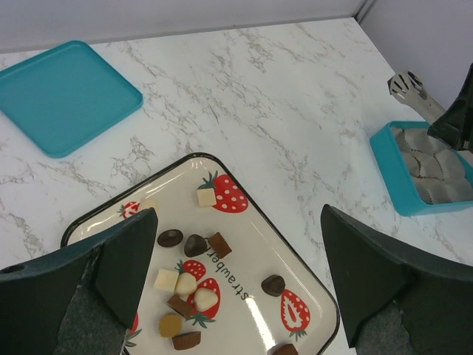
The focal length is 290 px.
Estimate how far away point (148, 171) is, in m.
0.468
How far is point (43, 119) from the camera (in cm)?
45.9
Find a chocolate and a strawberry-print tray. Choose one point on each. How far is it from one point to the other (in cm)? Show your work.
Chocolate: pixel (273, 286), depth ≈ 42.2 cm
Strawberry-print tray: pixel (250, 322), depth ≈ 40.7 cm
Gap in the image plane ≈ 5.7 cm
Depth gap = 42.2 - 40.7 = 1.5 cm
Total distance = √(gap in the image plane² + depth gap²) = √(5.7² + 1.5²) = 5.9 cm
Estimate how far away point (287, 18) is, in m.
0.742
